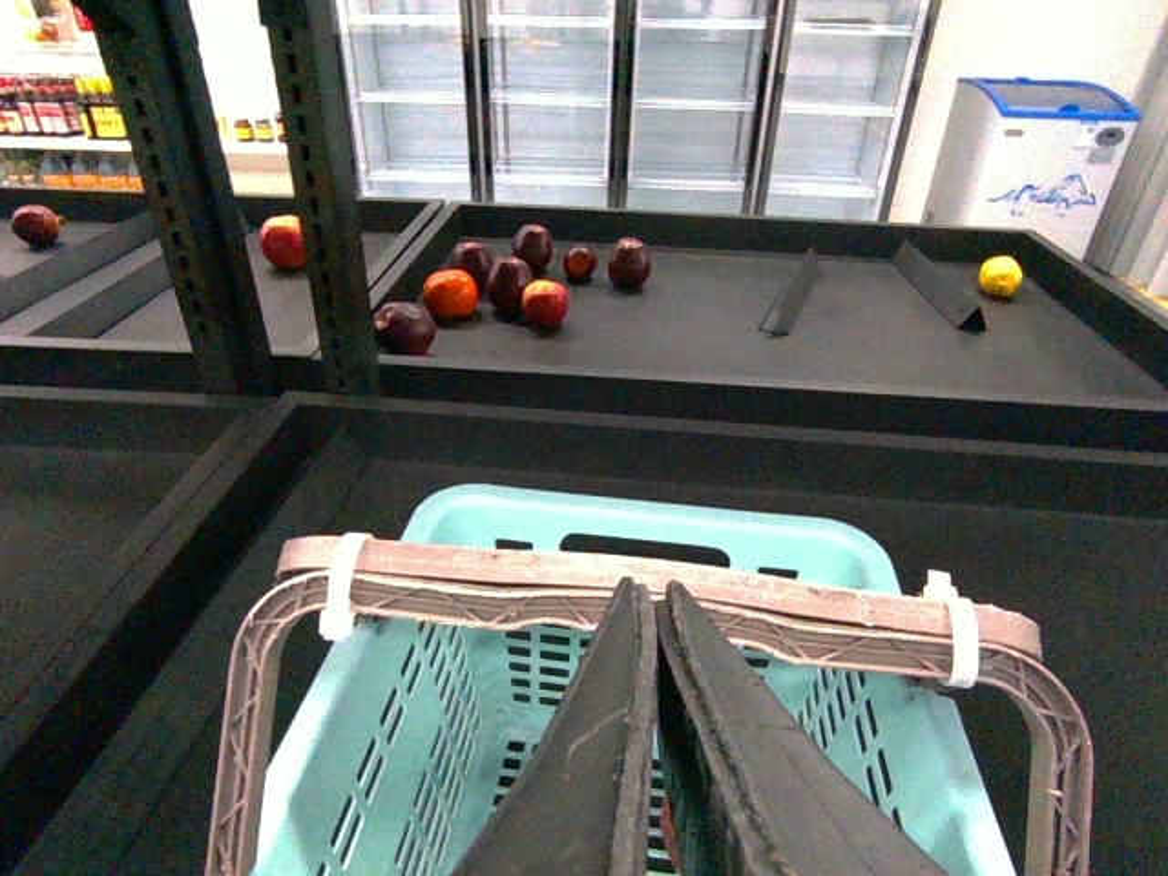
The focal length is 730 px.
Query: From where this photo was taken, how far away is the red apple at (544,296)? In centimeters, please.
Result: 113.9 centimeters.
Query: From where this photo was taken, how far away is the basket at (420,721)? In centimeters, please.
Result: 40.3 centimeters.
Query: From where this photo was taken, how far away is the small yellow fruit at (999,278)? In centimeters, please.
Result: 129.3 centimeters.
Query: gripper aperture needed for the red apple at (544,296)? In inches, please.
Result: 2.8 inches.
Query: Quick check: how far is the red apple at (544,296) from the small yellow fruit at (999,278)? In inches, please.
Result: 32.4 inches.
